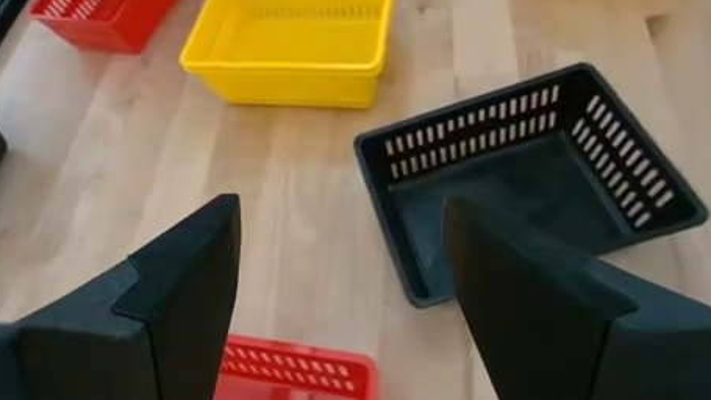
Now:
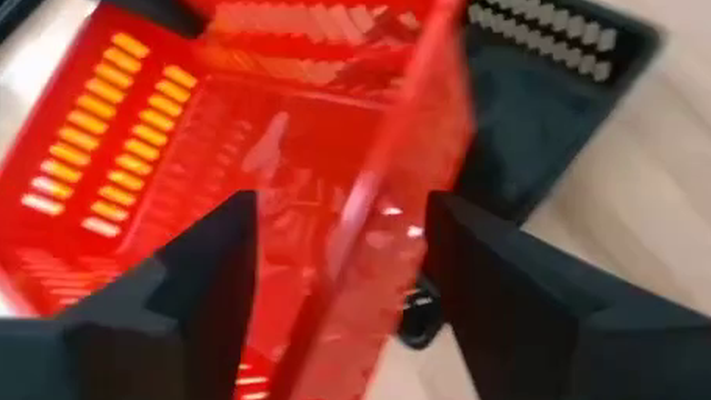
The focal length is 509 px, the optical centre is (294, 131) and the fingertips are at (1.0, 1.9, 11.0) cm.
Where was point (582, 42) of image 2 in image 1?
[646, 192]
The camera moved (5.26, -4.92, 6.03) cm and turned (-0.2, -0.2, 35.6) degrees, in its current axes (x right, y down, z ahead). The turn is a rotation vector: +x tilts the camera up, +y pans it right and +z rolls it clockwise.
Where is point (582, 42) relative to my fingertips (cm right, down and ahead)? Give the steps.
Match in image 1: (646, 192)
Lens distortion: small
With the camera's turn undone = (646, 192) rotated by (0.2, 0.2, -35.6) degrees = (618, -27)
Shift in y = -27 - 42 = -69 px
Pixels from centre = -27 - 131 = -158 px
Depth = (focal length * move down - pixels from centre * move ahead) / shift = (509 * (-4.92) - (-158) * 6.03) / (-69) = (-2504.28 - (-952.74)) / (-69) = -1551.54 / (-69) = 22.5 cm
Right of the camera ~ 12.9 cm
Down from the camera ~ -4.0 cm
Offset = (right, down, depth) - fingertips = (12.9, -4.0, 22.5) - (1.0, 1.9, 11.0) = (11.9, -5.9, 11.5) cm
Between the fingers? no
